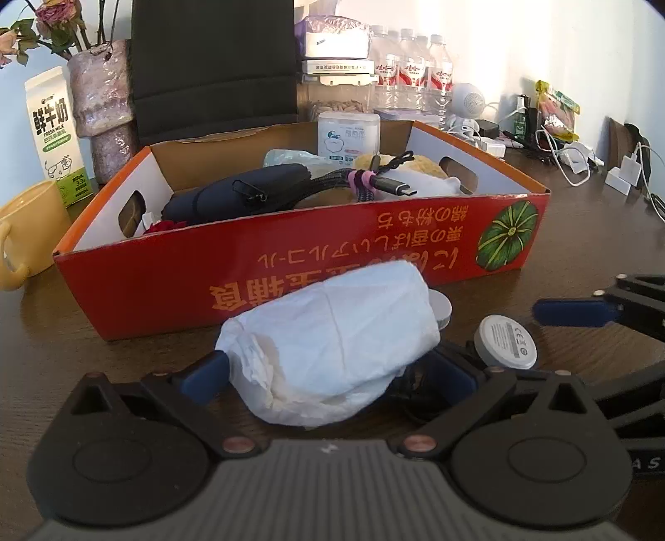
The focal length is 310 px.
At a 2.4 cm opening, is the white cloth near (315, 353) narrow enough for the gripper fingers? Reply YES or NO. NO
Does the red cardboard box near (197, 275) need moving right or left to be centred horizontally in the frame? right
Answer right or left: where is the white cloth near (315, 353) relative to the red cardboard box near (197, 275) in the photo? right
